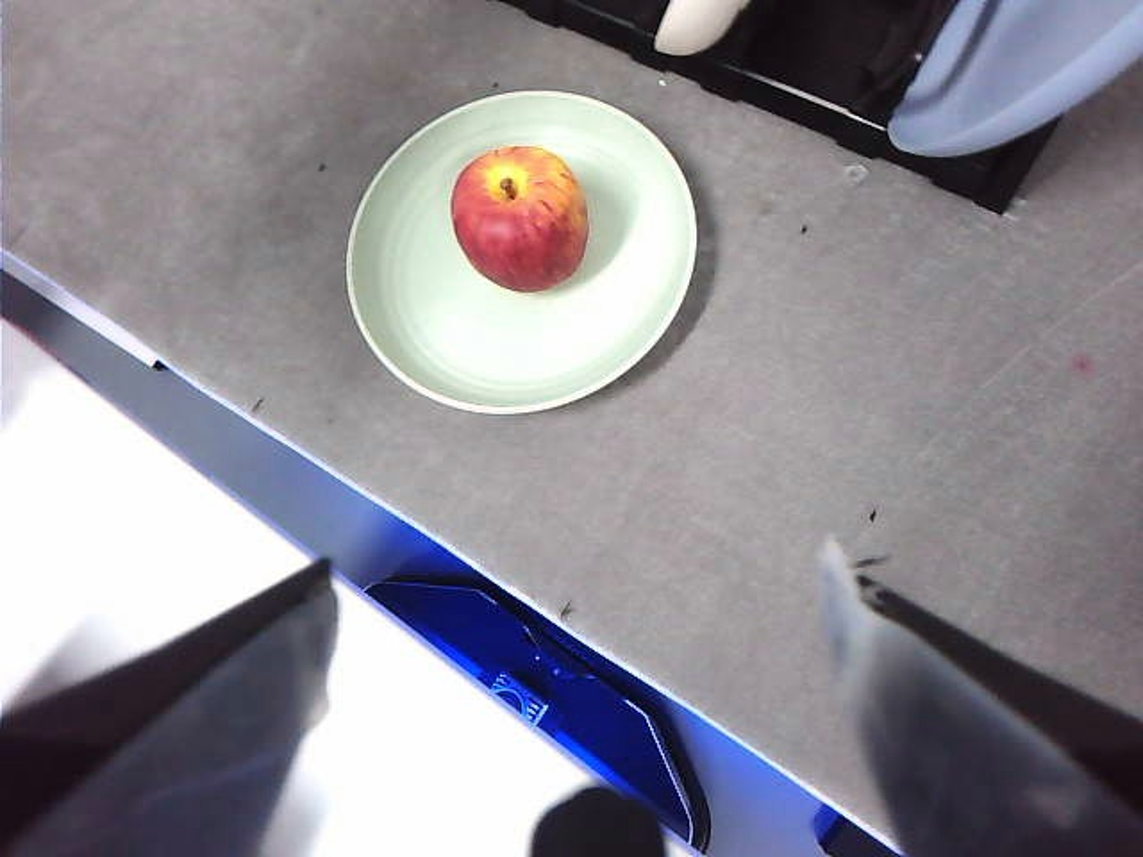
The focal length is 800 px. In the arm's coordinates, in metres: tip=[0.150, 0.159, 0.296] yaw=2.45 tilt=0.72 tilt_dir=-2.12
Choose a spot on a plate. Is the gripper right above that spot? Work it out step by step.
Plate: at (447, 332)
Where the gripper would land: (647, 669)
Error right in the image ≈ -0.111 m
Error up in the image ≈ 0.183 m
Image right, in the arm's axes = (cos(yaw), sin(yaw)) = (cos(2.45), sin(2.45)) = (-0.770, 0.638)
Image up, in the arm's axes = (-sin(yaw), cos(yaw)) = (-0.638, -0.770)
Move = error right · image right + error up · image up = -0.111 · (-0.770, 0.638) + 0.183 · (-0.638, -0.770) = (-0.031, -0.212) m
Goal = tip + move = (0.150, 0.159) + (-0.031, -0.212) = (0.119, -0.053) m
Length of the move = √((-0.031)² + (-0.212)²) = 0.214 m
Lined up (within 0.02 m)? 0.214 ≥ 0.02, so no
